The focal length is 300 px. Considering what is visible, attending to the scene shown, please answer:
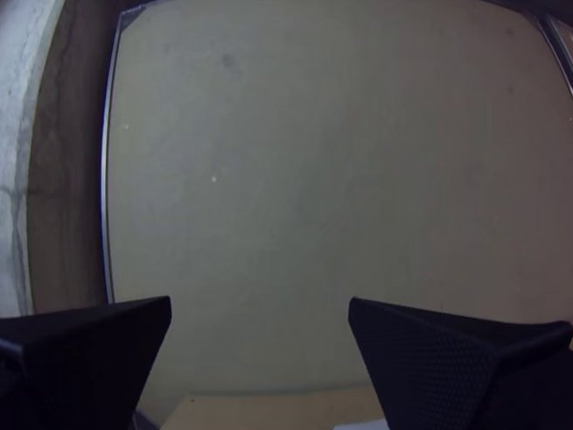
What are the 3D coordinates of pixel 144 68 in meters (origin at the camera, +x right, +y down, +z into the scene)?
(-0.360, -0.389, 0.662)

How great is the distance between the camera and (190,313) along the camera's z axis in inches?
23.62

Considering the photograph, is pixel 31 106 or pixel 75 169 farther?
pixel 75 169

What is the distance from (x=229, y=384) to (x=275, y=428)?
0.665ft

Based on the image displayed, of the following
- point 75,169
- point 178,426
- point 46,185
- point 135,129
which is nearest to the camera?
point 178,426

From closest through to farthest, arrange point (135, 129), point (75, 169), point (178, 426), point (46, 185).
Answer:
point (178, 426)
point (46, 185)
point (75, 169)
point (135, 129)

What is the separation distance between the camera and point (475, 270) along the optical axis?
23.36 inches

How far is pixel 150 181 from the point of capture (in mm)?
630

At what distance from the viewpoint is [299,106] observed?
64.4 centimetres

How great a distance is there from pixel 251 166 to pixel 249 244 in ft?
0.536

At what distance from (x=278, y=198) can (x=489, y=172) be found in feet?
1.717

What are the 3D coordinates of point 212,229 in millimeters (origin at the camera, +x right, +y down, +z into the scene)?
(-154, 29, 618)

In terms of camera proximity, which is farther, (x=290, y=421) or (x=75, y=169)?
(x=75, y=169)

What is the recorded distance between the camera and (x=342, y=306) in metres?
0.596

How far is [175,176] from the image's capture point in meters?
0.630

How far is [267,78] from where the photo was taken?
65.2 cm

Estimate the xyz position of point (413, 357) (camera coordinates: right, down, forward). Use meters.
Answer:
(0.033, 0.036, 0.067)

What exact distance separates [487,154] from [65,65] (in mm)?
1046

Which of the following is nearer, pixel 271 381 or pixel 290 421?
pixel 290 421

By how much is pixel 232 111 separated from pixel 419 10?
0.639 metres

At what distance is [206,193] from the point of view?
2.053 ft

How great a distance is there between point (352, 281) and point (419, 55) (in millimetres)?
594

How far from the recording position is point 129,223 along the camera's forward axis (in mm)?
622
